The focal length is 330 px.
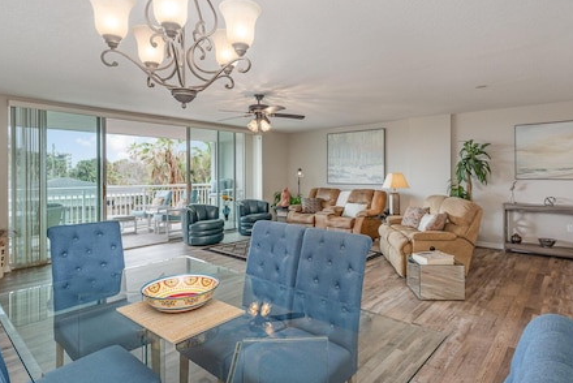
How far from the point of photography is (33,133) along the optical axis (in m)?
4.73

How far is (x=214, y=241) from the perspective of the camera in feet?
19.8

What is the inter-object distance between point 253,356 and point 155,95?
400 centimetres

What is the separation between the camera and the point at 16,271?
4.66 meters

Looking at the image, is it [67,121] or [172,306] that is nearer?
[172,306]

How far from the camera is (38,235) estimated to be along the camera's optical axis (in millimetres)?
4882

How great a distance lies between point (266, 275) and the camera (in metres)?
2.36

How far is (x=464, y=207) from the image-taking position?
431 centimetres

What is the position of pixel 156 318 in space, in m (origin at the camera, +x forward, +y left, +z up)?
(1.61, 0.60, -0.59)

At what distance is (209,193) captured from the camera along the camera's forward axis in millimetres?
7779

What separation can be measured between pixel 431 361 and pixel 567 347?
6.39 ft

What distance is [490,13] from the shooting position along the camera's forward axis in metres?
2.09

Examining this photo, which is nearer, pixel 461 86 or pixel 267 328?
pixel 267 328

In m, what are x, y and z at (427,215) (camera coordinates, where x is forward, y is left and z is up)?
(4.69, -2.04, -0.33)

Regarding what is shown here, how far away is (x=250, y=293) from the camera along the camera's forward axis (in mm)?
2134

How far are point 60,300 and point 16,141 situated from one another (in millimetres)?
3592

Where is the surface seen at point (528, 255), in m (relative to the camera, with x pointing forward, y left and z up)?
(5.05, -3.77, -0.99)

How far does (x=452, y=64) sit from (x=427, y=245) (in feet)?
6.77

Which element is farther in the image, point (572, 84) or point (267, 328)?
point (572, 84)

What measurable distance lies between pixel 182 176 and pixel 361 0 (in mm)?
6777

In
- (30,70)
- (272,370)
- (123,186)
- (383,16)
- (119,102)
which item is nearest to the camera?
(272,370)

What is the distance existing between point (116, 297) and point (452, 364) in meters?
2.28

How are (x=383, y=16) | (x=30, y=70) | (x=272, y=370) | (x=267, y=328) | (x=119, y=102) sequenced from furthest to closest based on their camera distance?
(x=119, y=102) → (x=30, y=70) → (x=383, y=16) → (x=267, y=328) → (x=272, y=370)
